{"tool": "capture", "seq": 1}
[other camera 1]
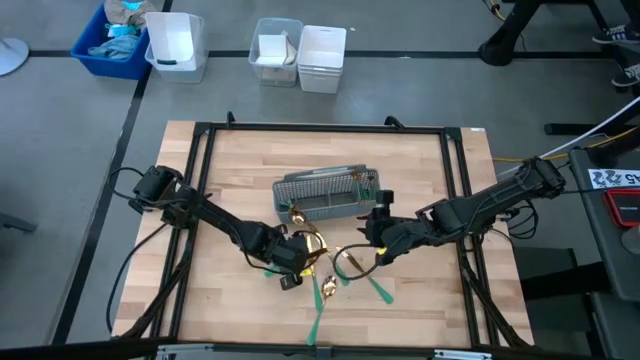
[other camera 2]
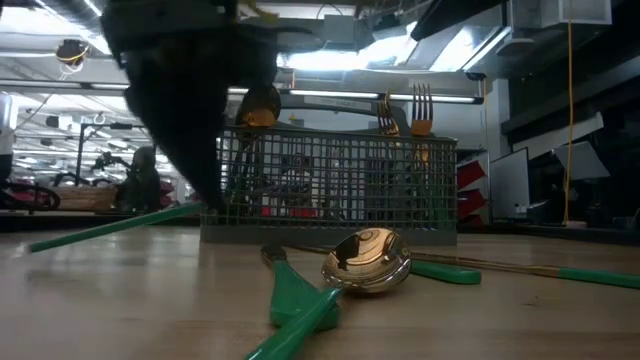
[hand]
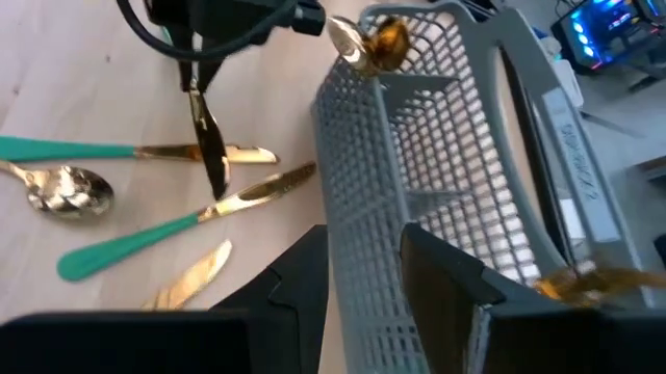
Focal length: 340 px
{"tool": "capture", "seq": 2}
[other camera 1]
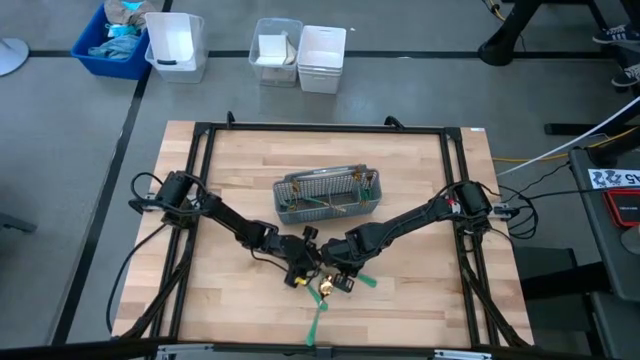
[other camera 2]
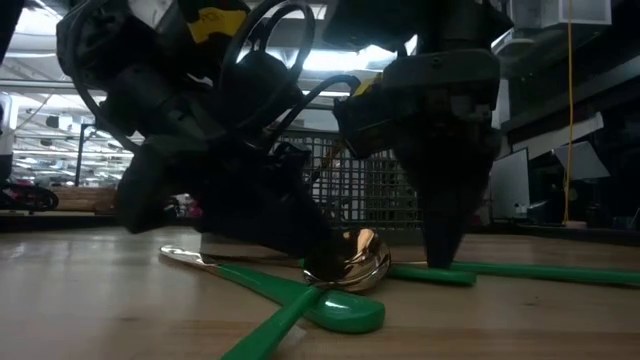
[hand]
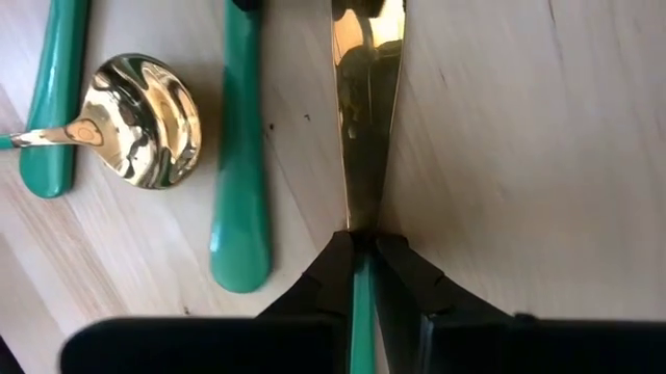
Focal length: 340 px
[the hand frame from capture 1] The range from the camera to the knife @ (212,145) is twenty-nine centimetres.
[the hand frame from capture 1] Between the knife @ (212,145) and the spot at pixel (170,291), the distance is twelve centimetres.
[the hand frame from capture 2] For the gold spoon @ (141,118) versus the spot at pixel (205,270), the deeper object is the spot at pixel (205,270).
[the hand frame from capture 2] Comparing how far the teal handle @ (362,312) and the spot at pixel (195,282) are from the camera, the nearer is the teal handle @ (362,312).
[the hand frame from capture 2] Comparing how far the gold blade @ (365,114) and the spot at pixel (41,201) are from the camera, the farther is the spot at pixel (41,201).
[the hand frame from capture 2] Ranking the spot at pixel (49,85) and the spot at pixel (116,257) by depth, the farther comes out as the spot at pixel (116,257).
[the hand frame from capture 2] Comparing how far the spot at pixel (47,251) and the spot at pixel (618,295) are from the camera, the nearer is the spot at pixel (618,295).
